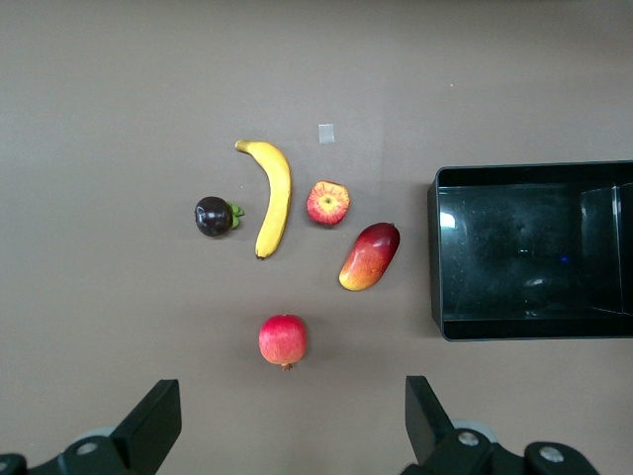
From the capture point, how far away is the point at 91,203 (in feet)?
2.054

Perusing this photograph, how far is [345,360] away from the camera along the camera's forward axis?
25.56 inches

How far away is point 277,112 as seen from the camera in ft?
2.022

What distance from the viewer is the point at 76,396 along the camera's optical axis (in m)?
0.653

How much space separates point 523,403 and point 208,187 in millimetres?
649

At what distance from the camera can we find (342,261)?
25.05 inches

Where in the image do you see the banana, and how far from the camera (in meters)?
(272,198), 0.593 meters

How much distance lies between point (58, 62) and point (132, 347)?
0.478 meters

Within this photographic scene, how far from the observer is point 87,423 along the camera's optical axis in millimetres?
657

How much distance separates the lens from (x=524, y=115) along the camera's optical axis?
0.618 metres

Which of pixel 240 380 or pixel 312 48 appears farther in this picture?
pixel 240 380

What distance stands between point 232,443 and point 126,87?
62.2 centimetres

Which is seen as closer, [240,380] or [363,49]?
[363,49]

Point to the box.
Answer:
(436, 257)

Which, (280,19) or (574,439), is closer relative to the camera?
(280,19)

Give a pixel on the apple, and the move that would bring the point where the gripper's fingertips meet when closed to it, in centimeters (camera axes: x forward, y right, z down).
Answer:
(327, 202), offset (40.3, 2.3, -12.0)

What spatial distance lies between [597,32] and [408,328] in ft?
1.848

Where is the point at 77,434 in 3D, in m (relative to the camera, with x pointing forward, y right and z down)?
(0.659, -0.420, 0.335)

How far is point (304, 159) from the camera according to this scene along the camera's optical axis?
0.623 meters

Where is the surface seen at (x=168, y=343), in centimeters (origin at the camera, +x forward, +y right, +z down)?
(64.6, -25.5, 17.3)
